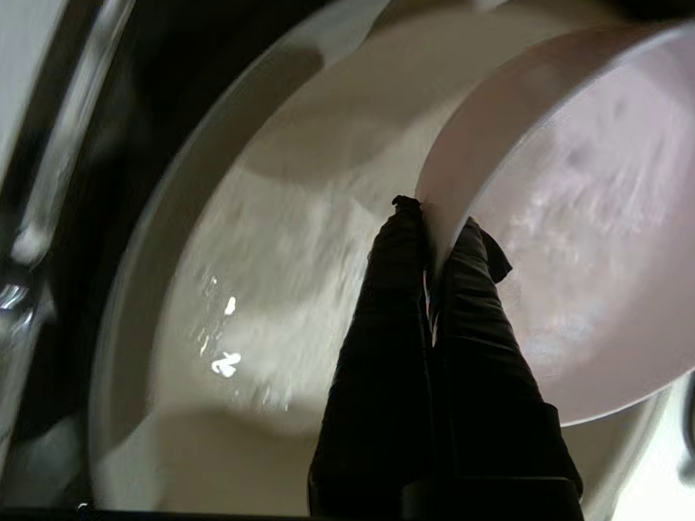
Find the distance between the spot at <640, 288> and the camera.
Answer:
Around 170 millimetres.
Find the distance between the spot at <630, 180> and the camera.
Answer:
Around 157 millimetres.
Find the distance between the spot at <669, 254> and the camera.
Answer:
Around 164 millimetres.
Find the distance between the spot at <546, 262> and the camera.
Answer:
Around 170 millimetres.
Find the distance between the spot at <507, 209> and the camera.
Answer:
Around 159 millimetres.
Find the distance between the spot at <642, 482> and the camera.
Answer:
Around 646 millimetres.
